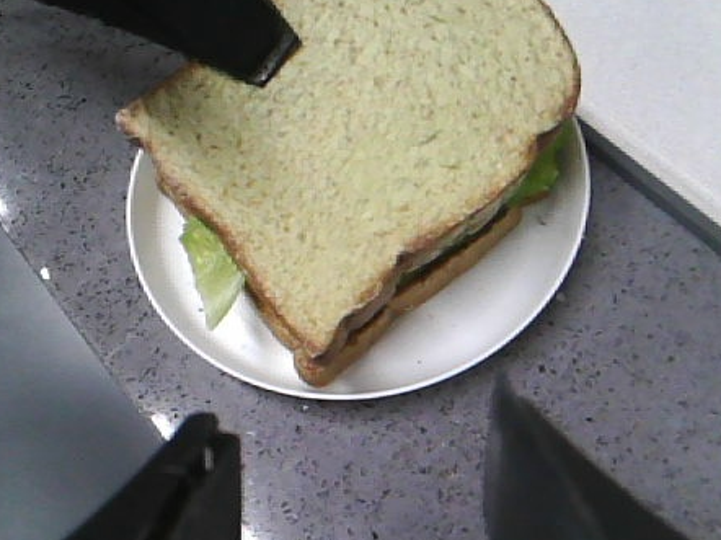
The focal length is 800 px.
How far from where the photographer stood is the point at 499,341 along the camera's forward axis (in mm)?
282

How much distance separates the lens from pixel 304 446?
0.294 m

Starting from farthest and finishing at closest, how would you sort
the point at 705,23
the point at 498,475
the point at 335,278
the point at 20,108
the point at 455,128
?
the point at 20,108, the point at 705,23, the point at 455,128, the point at 335,278, the point at 498,475

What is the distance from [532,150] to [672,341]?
3.65 inches

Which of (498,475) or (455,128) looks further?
(455,128)

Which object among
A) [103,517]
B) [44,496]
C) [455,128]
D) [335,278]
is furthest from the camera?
[44,496]

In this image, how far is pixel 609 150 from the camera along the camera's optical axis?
1.086ft

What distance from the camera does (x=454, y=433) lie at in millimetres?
290

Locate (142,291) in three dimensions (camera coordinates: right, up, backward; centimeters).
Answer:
(-9.0, -0.9, -33.0)

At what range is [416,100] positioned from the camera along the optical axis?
27.4cm

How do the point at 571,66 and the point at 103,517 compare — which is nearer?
the point at 103,517

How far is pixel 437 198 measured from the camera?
256 mm

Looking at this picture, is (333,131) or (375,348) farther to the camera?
(375,348)

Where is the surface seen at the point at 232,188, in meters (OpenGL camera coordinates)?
(-0.043, 0.027, -0.269)

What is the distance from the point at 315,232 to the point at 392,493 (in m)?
0.098

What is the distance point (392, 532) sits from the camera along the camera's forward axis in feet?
0.911

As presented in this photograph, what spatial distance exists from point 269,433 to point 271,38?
141 mm

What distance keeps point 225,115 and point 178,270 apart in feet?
0.237

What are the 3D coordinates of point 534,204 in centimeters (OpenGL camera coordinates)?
(7.0, 2.6, -32.5)

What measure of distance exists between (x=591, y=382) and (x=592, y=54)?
5.78 inches

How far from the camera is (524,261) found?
1.020ft

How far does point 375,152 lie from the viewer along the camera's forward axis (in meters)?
0.265

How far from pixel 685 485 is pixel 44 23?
355 millimetres
